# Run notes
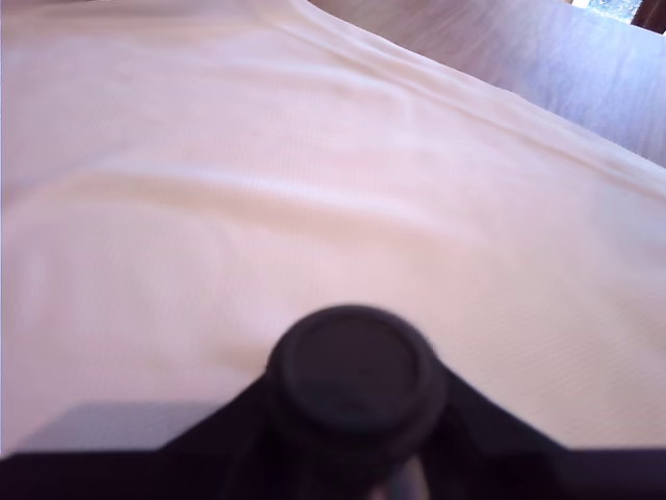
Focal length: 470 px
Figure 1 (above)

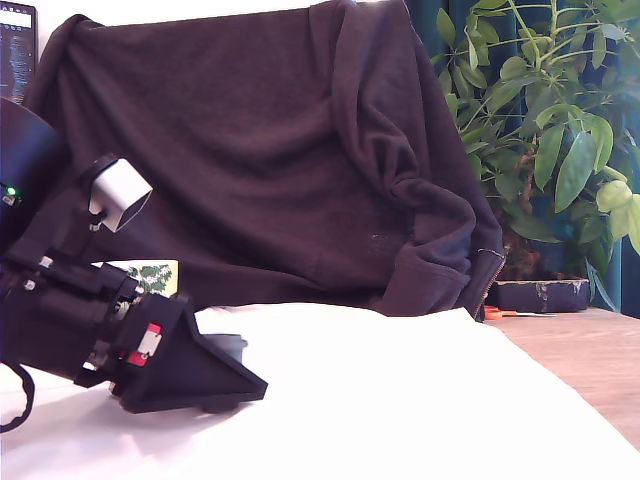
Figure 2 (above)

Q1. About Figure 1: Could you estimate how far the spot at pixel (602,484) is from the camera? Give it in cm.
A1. 5.2

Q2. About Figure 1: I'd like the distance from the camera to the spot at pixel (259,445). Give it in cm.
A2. 8.8

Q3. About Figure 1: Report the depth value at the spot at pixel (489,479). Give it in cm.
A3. 7.4

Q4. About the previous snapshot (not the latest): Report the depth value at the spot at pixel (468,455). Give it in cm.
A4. 8.2

